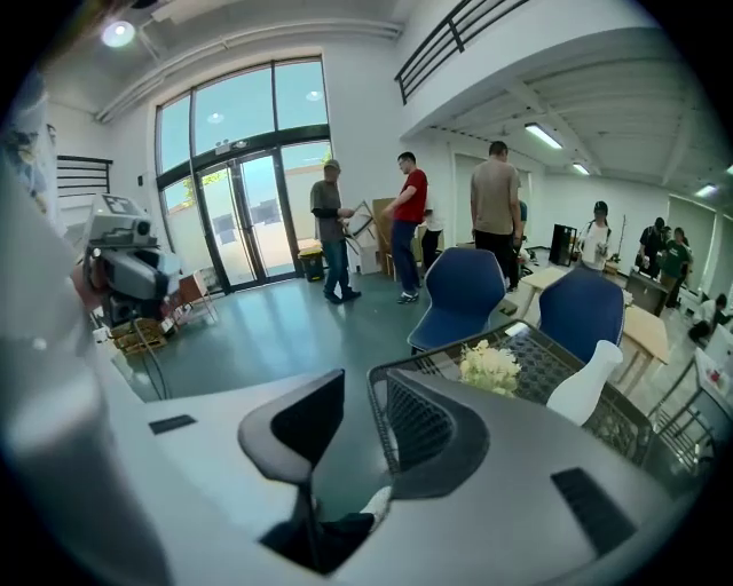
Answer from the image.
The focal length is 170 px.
Is the point at <349, 393> farther from the camera than the flowers at <490, 366>, or is it the other way around? Tell me briefly.
=> It's the point at <349, 393>.
Which is farther out, the point at <245, 280> or the point at <458, 358>? Tell me briefly.
=> That would be the point at <245, 280>.
how far away is the point at <383, 429> from the camera in this shot
Give it in centimetres. Tell me briefly.
=> The point at <383, 429> sits about 30.7 cm away.
depth of the point at <309, 164>
Give it in centimetres. Tell me briefly.
=> Somewhere near 266.0 cm.
how far away is the point at <442, 335> from the camera in this shot
Give it in centimetres. Tell me briefly.
=> Estimated at 87.3 cm.
So how far is the flowers at <490, 366> from the point at <241, 230>? Give it in centimetres. Tell me briefly.
=> Estimated: 372.5 cm.
